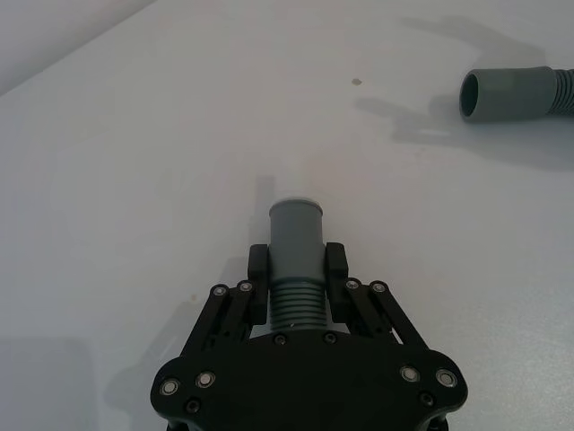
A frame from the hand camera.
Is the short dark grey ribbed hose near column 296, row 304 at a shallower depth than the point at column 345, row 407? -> Nope.
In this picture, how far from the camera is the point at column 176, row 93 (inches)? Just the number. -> 8.0
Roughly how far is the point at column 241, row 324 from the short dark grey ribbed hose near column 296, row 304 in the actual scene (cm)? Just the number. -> 2.4
